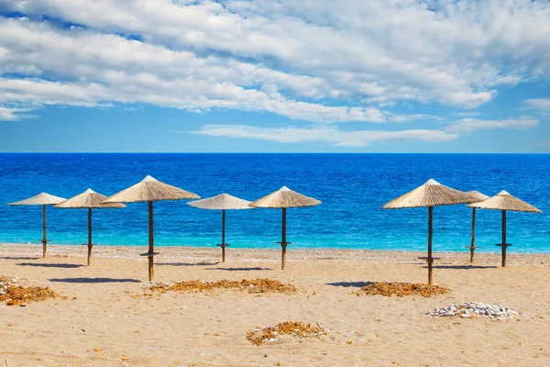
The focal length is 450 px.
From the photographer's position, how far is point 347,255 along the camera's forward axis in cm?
2223

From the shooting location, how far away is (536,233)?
95.5 feet

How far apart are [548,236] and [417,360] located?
2580 centimetres

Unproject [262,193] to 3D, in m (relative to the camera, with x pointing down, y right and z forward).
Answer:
(1.30, -1.67, 61.12)

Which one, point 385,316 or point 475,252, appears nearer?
point 385,316

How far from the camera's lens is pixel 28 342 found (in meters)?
7.50

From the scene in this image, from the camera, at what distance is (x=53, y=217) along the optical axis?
36.2 metres

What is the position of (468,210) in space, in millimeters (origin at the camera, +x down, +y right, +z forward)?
(2427, 17400, 40688)

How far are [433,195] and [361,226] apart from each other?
20.7 metres

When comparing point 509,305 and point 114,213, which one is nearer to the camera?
point 509,305

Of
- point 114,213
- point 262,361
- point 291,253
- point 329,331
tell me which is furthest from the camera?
point 114,213

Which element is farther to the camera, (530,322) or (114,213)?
(114,213)

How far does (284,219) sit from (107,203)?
626 centimetres

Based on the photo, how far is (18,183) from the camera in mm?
70750

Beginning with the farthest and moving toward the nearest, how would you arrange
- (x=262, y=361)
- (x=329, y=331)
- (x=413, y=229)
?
(x=413, y=229) > (x=329, y=331) > (x=262, y=361)

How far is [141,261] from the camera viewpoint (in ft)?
63.4

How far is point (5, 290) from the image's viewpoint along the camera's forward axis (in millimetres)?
11125

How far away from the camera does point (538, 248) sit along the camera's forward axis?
25.1 metres

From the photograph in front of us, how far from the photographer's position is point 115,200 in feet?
43.0

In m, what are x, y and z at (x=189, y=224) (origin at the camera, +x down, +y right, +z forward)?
(3.03, -6.36, 33.66)

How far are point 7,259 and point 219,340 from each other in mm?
14758

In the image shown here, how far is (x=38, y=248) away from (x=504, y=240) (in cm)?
2167

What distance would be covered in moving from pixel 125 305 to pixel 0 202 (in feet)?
139
